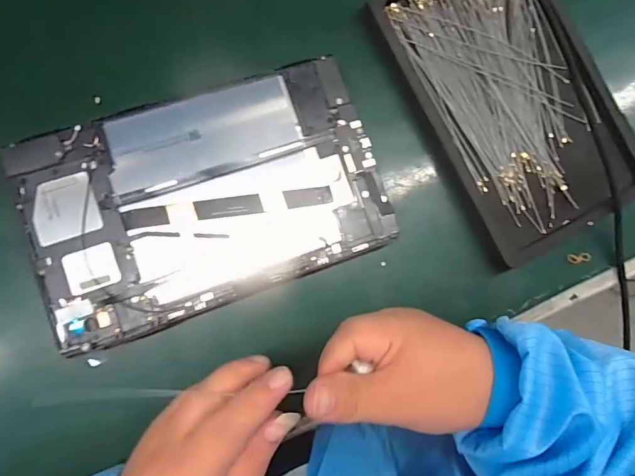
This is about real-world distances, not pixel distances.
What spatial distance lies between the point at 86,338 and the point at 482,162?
0.313m

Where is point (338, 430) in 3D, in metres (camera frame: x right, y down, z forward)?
(0.017, 0.143, 0.316)

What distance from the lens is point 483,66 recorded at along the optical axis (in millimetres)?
329

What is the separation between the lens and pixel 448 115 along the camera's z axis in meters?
0.326

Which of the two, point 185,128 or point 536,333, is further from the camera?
point 185,128

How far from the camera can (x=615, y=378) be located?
216mm

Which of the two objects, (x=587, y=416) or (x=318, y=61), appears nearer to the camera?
(x=587, y=416)

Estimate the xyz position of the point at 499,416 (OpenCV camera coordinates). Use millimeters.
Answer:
(92, 90, 204)

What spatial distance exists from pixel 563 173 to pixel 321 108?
20.5 cm

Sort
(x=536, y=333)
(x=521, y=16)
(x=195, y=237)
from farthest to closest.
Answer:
(x=521, y=16) > (x=195, y=237) > (x=536, y=333)

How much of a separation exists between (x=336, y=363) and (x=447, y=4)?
0.988ft

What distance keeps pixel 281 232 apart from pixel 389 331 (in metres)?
0.119

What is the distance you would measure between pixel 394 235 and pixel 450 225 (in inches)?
2.08

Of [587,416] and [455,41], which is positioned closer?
[587,416]

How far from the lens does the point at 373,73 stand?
35.4 cm

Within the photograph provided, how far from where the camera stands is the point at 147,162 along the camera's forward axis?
1.011ft

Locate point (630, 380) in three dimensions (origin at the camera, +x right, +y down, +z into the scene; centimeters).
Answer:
(17.2, 7.8, 21.6)

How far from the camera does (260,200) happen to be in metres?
0.305

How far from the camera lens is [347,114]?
1.022ft

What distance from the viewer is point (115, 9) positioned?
34.1 cm

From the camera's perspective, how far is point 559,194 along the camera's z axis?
1.072 ft

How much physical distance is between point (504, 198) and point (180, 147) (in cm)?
25.2

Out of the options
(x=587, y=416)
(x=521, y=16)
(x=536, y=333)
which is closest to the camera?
(x=587, y=416)
